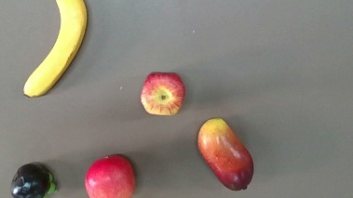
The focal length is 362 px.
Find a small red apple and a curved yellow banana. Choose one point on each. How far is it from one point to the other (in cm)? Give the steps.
Small red apple: at (162, 93), depth ≈ 51.6 cm
Curved yellow banana: at (61, 37), depth ≈ 53.3 cm
Offset in the image plane ≈ 17.1 cm
Depth offset = 53.3 − 51.6 = 1.7 cm
Distance = √(offset in the image plane² + depth offset²) = √(17.1² + 1.7²) = 17.2 cm
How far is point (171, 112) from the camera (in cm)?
52.1
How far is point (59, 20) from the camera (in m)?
0.561
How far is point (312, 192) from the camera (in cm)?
60.0
